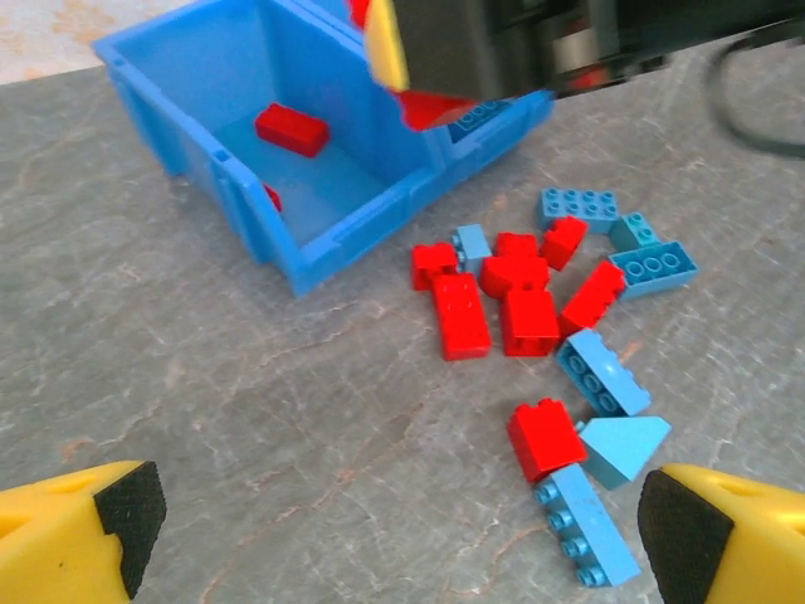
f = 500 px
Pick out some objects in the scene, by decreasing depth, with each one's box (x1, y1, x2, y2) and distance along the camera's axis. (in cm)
- blue plastic bin: [94, 0, 552, 296], 43.8 cm
- blue toy brick: [536, 187, 620, 234], 42.0 cm
- blue toy brick: [609, 213, 660, 252], 39.7 cm
- blue toy brick: [610, 242, 698, 301], 38.6 cm
- blue toy brick: [452, 224, 492, 278], 38.2 cm
- blue toy brick: [557, 330, 652, 417], 32.0 cm
- blue toy brick: [580, 417, 672, 489], 29.9 cm
- blue toy brick: [535, 464, 640, 588], 27.4 cm

